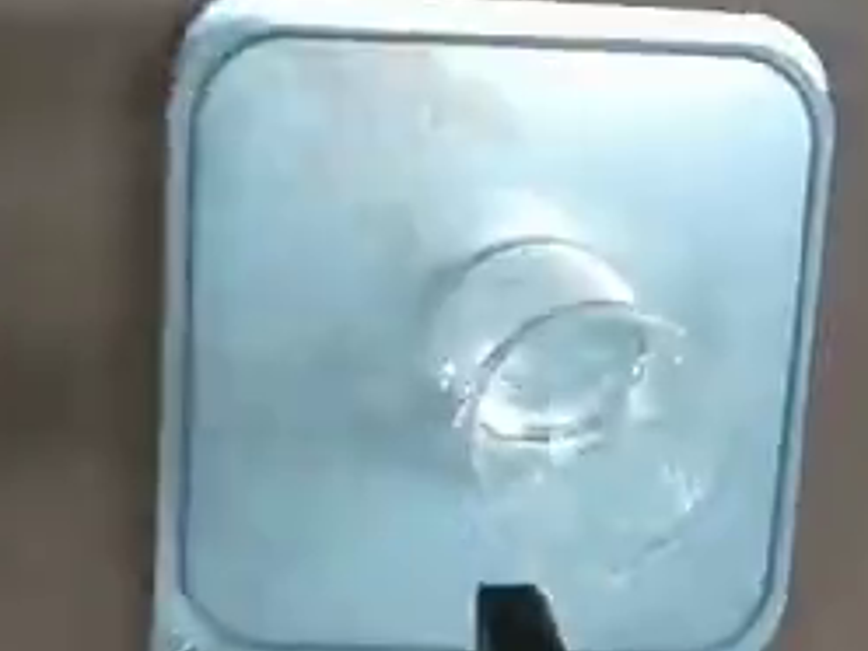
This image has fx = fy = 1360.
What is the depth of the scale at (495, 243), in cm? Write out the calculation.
True size ≈ 14.1 cm
Edges: (162, 404), (798, 428)
Apparent size = √((798 - 162)² + (428 - 404)²) = 636 px
Distance = focal length · true size / apparent size = 1360 · 14.1 / 636 = 30.2 cm
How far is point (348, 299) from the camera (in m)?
0.294
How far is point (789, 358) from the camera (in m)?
0.299
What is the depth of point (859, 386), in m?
0.335
